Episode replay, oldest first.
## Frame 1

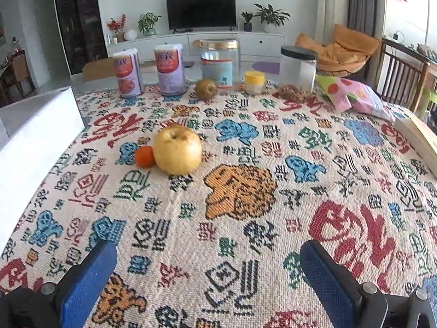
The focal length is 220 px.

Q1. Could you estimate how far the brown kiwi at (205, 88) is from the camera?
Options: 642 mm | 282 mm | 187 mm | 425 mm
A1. 425 mm

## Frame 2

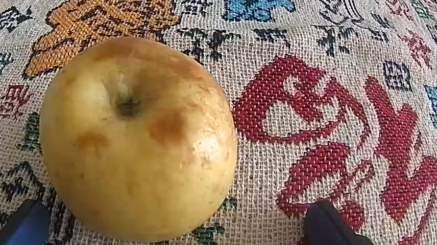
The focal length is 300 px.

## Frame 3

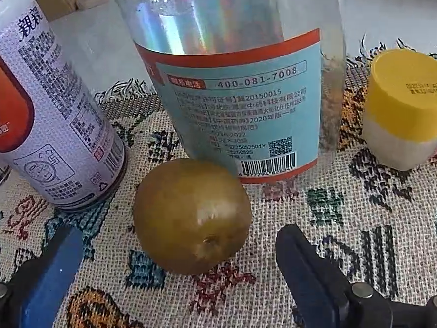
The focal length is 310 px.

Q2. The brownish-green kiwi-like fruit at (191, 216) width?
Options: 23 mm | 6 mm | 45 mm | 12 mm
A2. 45 mm

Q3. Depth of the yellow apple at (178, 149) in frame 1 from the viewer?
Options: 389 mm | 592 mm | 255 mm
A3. 255 mm

